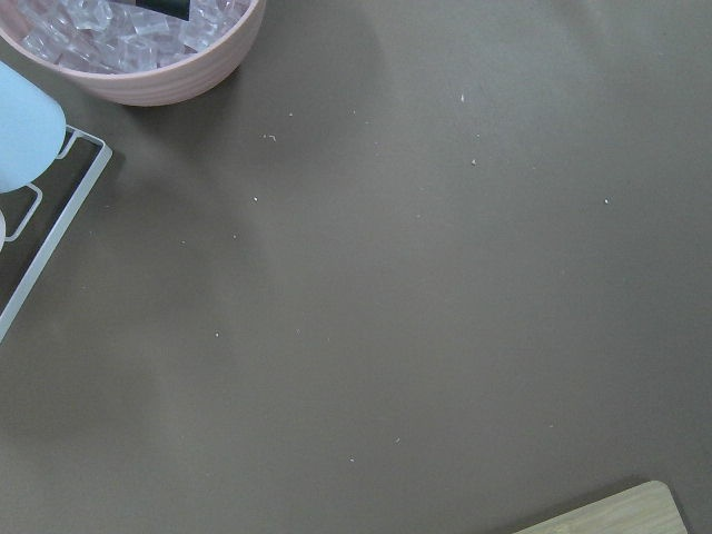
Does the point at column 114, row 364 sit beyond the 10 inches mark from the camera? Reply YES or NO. YES
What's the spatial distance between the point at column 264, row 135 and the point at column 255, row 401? 8.3 inches
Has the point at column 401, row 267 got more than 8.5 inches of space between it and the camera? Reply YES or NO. YES
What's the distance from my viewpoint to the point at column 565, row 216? 16.6 inches
